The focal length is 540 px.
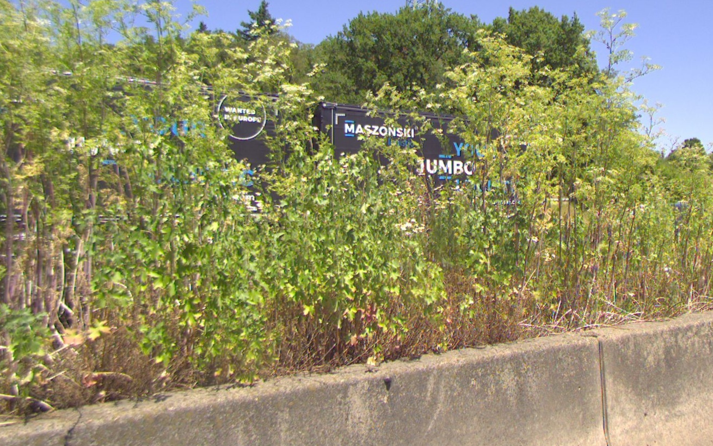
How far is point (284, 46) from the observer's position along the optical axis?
2651 mm

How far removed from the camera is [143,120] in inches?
90.1

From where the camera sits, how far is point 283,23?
259cm

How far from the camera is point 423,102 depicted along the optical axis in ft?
10.1

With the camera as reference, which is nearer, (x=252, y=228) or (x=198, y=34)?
(x=198, y=34)

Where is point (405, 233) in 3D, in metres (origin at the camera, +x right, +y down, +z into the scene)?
(0.29, 0.06, 3.13)

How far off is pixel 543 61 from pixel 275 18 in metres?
2.08

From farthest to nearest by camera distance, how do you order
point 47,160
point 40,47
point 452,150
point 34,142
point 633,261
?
1. point 633,261
2. point 452,150
3. point 47,160
4. point 40,47
5. point 34,142

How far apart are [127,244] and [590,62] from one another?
9.22 feet

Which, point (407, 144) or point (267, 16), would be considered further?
point (407, 144)

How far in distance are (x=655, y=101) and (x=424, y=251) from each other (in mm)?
1675

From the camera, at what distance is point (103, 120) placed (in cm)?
259

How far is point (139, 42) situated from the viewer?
218cm

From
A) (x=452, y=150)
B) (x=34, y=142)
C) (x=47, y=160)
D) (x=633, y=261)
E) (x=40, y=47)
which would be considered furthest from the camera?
(x=633, y=261)

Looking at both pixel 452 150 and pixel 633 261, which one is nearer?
pixel 452 150

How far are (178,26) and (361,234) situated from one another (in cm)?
117

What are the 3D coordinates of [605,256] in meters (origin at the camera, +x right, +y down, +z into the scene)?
(1.81, 0.23, 3.75)

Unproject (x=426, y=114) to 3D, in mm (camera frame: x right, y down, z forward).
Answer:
(411, -603, 3041)

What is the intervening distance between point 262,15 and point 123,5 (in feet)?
2.00

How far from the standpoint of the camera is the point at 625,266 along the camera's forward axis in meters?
3.57

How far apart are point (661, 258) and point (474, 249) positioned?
195 centimetres

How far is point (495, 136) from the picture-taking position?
2.71 meters

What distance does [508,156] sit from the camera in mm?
2470
